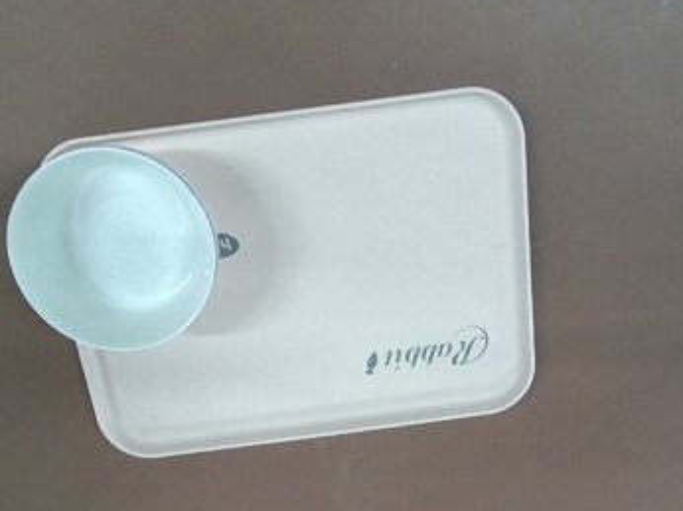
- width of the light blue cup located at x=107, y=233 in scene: 0.12m.
